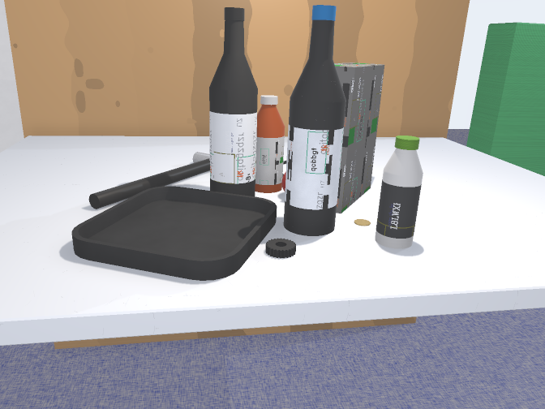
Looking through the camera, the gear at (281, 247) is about 0.574 m away.
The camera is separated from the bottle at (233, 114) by 0.690 m.
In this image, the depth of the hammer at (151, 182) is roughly 0.786 m.
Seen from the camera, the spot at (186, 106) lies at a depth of 1.241 m.
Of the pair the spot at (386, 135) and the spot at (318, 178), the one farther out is the spot at (386, 135).
